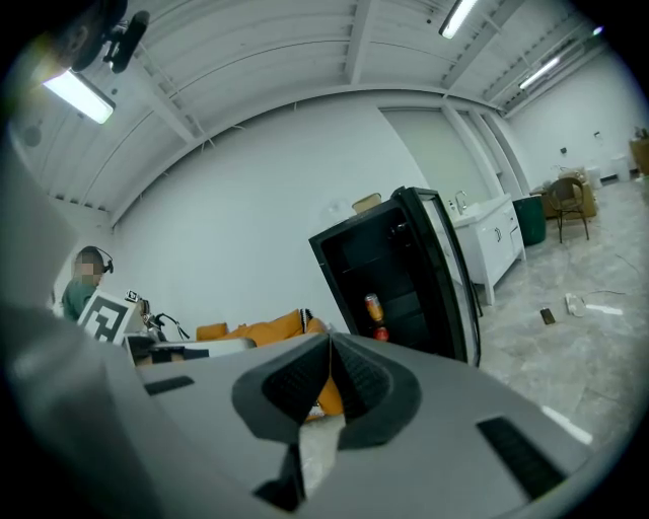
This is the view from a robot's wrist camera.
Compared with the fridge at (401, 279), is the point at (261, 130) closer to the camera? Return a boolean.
false
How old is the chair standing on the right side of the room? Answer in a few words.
Can't tell from the photo.
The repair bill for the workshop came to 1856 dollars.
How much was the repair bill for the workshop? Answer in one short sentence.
The repair bill was 1856 dollars.
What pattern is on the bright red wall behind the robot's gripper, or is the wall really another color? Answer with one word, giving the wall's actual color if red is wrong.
White
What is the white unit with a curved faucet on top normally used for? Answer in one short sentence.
It is normally used for washing hands or other things with running water.
